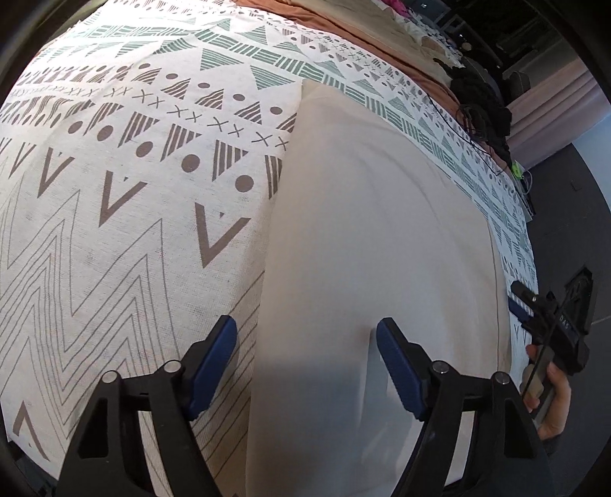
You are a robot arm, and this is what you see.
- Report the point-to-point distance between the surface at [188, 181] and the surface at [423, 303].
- About 0.206 metres.
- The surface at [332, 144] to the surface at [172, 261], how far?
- About 0.160 metres.
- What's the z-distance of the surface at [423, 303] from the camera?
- About 0.172 metres.
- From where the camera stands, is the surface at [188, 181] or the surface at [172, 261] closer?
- The surface at [172, 261].
